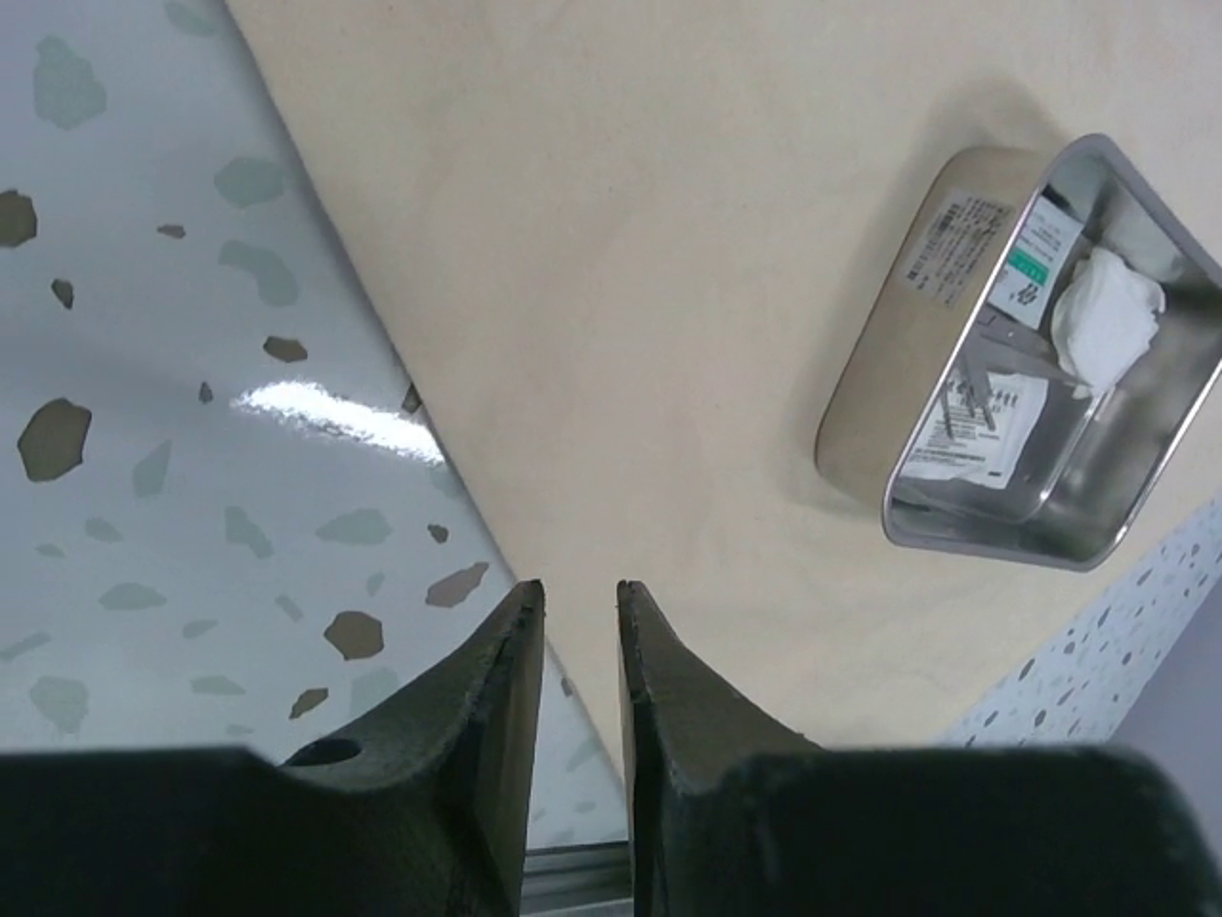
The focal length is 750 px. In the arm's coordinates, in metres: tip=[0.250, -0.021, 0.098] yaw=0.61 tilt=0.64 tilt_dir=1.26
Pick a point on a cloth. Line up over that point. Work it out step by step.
Cloth: pixel (621, 218)
Spot straight below the gripper: (437, 428)
Error right in the picture ≈ 0.061 m
Error up in the picture ≈ 0.055 m
Picture right, in the arm's axes = (cos(yaw), sin(yaw)) = (cos(0.61), sin(0.61)) = (0.820, 0.573)
Picture up, in the arm's axes = (-sin(yaw), cos(yaw)) = (-0.573, 0.820)
Move = error right × picture right + error up × picture up = 0.061 × (0.820, 0.573) + 0.055 × (-0.573, 0.820) = (0.019, 0.080) m
New position = tip + move = (0.250, -0.021) + (0.019, 0.080) = (0.269, 0.059) m
Length of the move = √(0.019² + 0.080²) = 0.082 m
Lined up already (within 0.02 m)? 0.082 ≥ 0.02, so no
